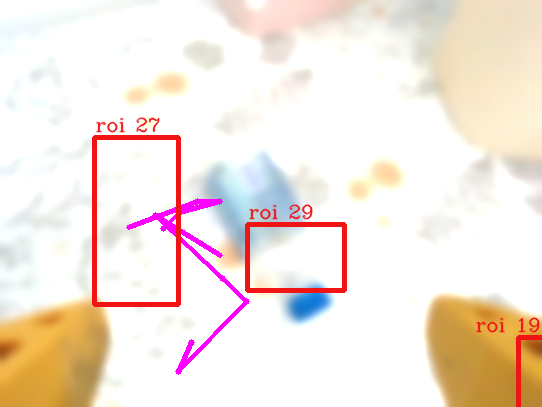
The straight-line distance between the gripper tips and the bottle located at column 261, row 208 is 8.1 inches.
